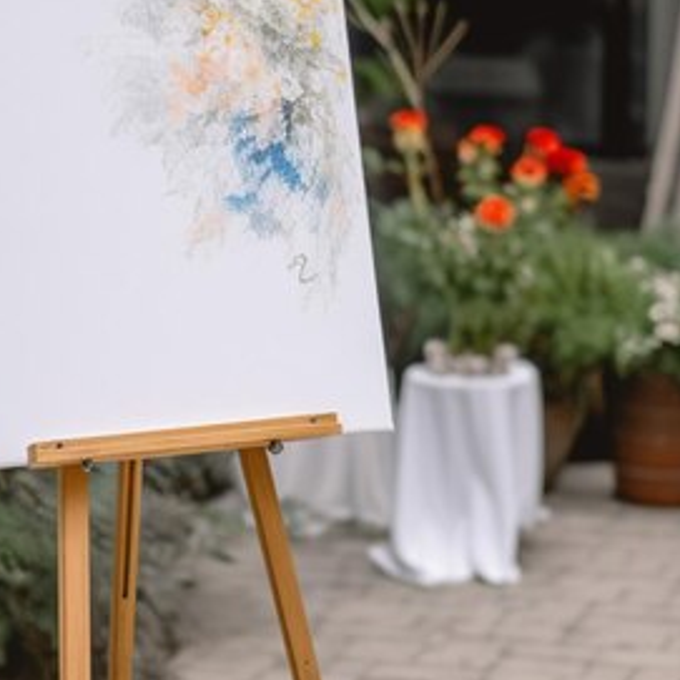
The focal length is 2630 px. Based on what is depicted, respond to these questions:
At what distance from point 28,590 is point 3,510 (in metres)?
0.21

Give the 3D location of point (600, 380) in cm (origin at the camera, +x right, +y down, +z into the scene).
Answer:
(89, 14, 911)

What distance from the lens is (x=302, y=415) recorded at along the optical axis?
4.65 metres

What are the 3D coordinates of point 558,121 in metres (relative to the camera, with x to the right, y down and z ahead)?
(1.17, -1.17, 14.19)

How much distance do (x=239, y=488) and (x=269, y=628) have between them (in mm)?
1431

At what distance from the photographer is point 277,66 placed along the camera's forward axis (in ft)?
15.4

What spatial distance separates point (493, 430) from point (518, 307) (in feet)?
1.89

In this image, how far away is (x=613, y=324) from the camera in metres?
8.69

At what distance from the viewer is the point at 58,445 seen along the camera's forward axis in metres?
4.39

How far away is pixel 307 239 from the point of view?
15.4 ft

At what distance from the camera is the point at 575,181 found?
8.88 m

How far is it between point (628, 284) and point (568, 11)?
5.54m

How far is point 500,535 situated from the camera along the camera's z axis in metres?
8.00

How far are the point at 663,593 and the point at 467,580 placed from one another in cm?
59

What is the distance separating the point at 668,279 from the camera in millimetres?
8781

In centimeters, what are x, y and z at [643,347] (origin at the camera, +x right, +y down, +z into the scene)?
(98, 2, 862)

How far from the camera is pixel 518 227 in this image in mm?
8810

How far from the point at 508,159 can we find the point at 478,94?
567mm
